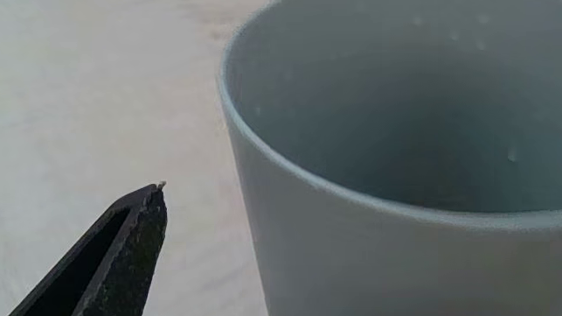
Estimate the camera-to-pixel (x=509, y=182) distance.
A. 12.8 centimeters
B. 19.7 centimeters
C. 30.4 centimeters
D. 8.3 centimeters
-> A
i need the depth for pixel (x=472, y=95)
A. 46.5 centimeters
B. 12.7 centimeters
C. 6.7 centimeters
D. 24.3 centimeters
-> B
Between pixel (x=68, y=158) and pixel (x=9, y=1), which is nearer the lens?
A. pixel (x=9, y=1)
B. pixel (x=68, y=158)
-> B
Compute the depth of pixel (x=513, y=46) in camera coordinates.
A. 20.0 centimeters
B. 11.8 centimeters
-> B
